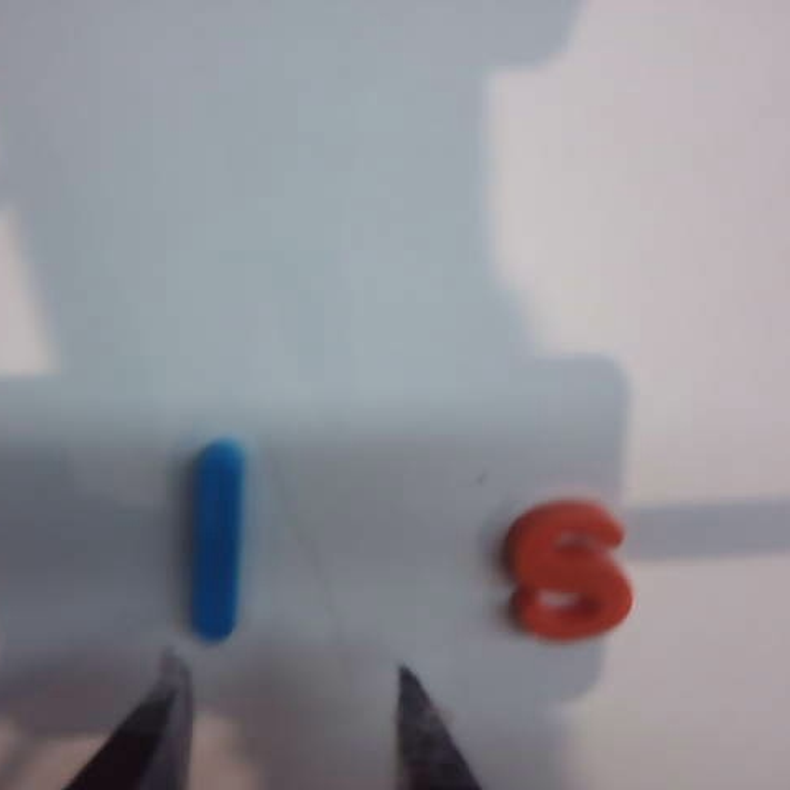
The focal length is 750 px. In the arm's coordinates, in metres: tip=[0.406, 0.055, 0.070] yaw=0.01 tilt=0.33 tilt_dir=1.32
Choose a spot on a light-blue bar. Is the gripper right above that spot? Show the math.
Light-blue bar: pixel (214, 534)
Going straight down, the gripper lands at: (293, 568)
Offset right in the picture ~ -0.013 m
Offset up in the picture ~ 0.009 m
Picture right, in the arm's axes = (cos(yaw), sin(yaw)) = (cos(0.01), sin(0.01)) = (1.000, 0.010)
Picture up, in the arm's axes = (-sin(yaw), cos(yaw)) = (-0.010, 1.000)
Move = offset right * picture right + offset up * picture up = -0.013 * (1.000, 0.010) + 0.009 * (-0.010, 1.000) = (-0.013, 0.009) m
New position = tip + move = (0.406, 0.055) + (-0.013, 0.009) = (0.393, 0.064) m
Length of the move = sqrt((-0.013)**2 + 0.009**2) = 0.016 m
Lined up (within 0.02 m)? 0.016 < 0.02, so yes
